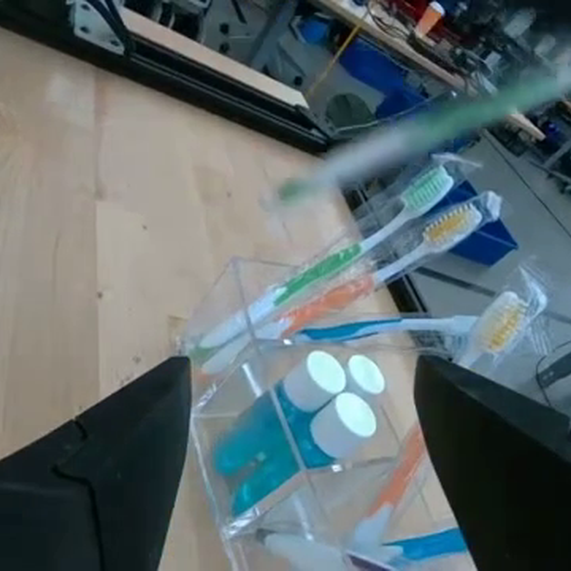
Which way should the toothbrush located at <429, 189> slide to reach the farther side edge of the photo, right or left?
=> Left.
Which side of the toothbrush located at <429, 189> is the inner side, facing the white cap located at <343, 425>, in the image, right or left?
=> Left.
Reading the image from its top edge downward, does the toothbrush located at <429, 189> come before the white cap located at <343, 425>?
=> Yes.
